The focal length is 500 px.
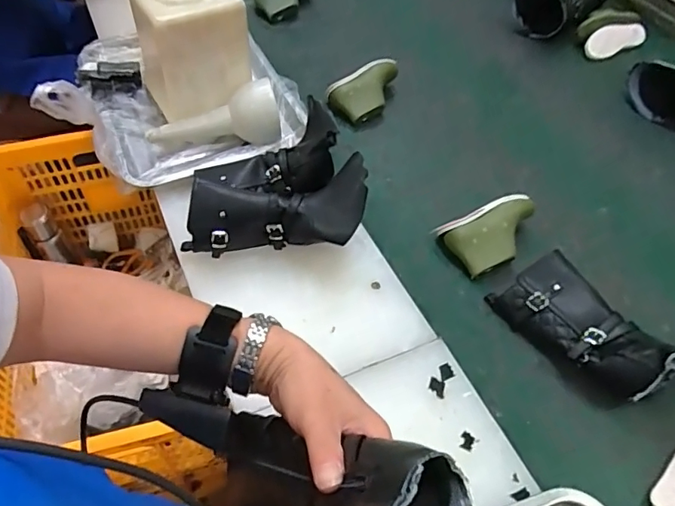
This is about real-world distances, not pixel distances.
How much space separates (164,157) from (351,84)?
35.6cm

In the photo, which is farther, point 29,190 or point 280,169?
point 29,190

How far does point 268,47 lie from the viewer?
3.404 ft

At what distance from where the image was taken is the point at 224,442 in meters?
0.35

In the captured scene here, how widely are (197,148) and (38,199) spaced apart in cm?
46.4

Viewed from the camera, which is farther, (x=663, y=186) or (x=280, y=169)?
(x=663, y=186)

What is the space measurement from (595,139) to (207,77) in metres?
0.65

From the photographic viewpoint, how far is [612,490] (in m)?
0.55

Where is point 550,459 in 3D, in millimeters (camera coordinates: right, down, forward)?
(229, 226, 566)

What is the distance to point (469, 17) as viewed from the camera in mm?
1027

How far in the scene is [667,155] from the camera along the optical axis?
88.3 cm

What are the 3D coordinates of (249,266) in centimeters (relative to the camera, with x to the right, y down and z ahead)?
(-11.6, 1.7, 63.8)

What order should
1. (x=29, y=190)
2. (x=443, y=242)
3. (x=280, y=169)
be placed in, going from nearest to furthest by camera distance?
(x=280, y=169) < (x=443, y=242) < (x=29, y=190)

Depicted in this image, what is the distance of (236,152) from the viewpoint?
710 millimetres

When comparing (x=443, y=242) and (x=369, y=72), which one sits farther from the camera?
(x=369, y=72)

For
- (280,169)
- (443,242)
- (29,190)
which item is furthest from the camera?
(29,190)

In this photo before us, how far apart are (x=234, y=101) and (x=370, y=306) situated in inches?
13.98

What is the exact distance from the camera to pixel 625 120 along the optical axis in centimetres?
93.4

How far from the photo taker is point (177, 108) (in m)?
0.84

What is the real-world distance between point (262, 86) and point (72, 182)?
0.50 m

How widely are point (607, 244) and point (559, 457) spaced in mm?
339

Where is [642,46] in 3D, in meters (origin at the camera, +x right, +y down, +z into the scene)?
(0.609, -0.417, 1.094)

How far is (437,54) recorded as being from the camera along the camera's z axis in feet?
3.27
